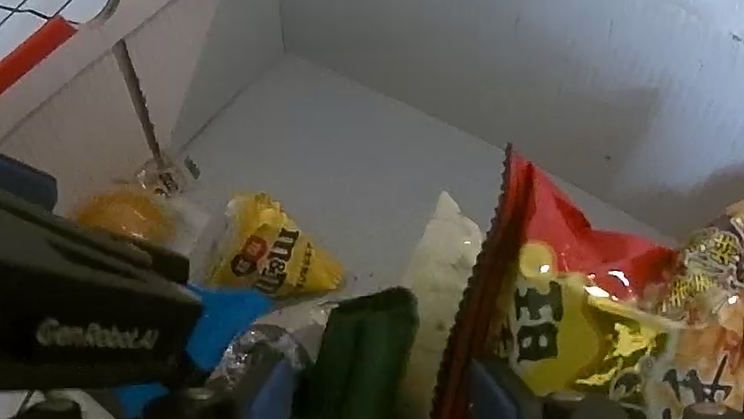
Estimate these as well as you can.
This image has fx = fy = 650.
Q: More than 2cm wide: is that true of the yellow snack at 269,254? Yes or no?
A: yes
